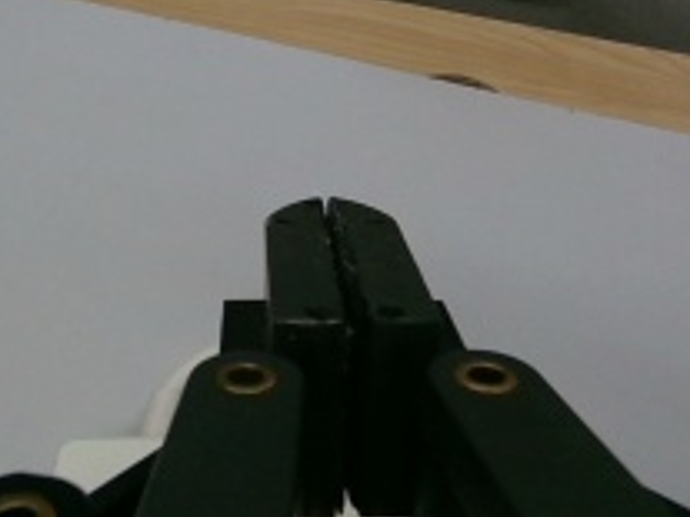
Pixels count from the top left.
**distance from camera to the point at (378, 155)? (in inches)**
11 in.

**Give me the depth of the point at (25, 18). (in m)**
0.36 m.

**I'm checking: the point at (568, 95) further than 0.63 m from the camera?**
No.

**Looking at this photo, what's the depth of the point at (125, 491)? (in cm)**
7 cm.

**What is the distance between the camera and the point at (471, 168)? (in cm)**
29 cm.

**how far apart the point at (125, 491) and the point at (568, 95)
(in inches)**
13 in.

